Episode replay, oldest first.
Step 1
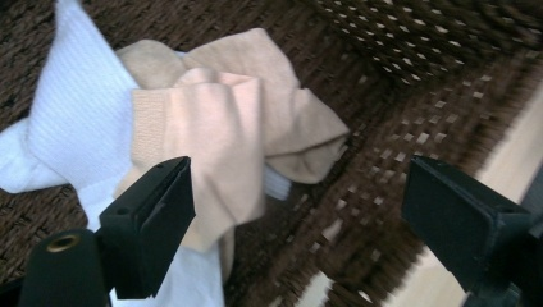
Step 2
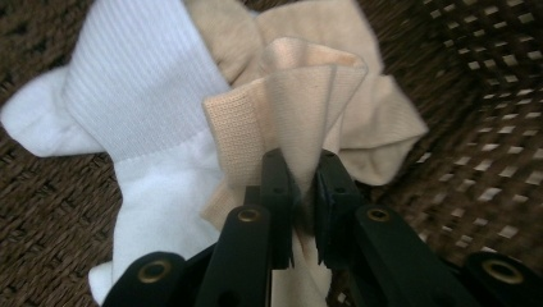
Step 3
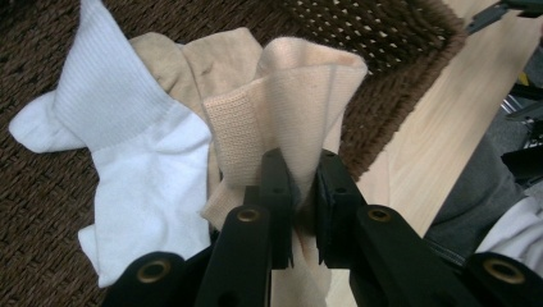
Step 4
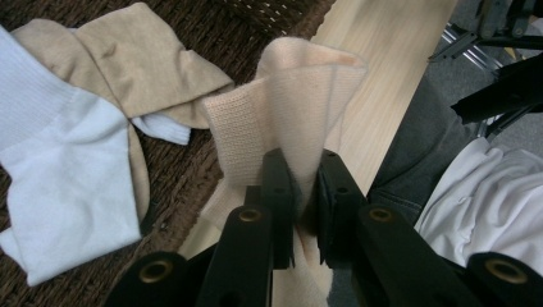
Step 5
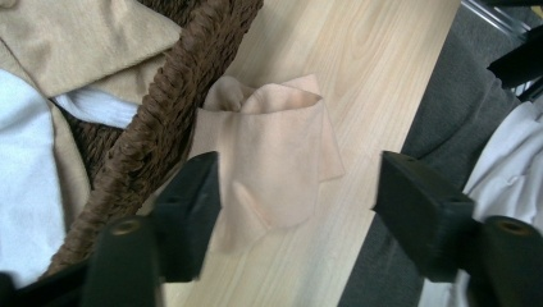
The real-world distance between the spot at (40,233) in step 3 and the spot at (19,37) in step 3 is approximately 14.6 centimetres.
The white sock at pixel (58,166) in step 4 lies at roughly 20.0 centimetres from the camera.
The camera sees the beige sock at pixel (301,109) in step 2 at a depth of 9.0 centimetres.
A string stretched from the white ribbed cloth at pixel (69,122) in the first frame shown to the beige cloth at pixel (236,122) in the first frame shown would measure 9.0 centimetres.
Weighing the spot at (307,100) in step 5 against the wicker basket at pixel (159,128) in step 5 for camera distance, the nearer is the wicker basket at pixel (159,128) in step 5.
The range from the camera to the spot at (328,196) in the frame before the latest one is 8.2 centimetres.
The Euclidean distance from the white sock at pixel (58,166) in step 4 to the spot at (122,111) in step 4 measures 5.9 centimetres.
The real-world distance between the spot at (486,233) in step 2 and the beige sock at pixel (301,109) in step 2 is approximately 9.2 centimetres.
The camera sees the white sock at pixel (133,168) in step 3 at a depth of 20.4 centimetres.
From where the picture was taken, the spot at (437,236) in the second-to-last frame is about 34.8 centimetres away.
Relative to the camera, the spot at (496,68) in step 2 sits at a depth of 17.2 centimetres.
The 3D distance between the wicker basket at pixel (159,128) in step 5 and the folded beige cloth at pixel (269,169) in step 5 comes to 12.5 centimetres.
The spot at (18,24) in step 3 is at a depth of 20.5 centimetres.
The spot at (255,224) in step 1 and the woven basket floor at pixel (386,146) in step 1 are 10.2 centimetres apart.
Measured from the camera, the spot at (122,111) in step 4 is 21.4 centimetres away.
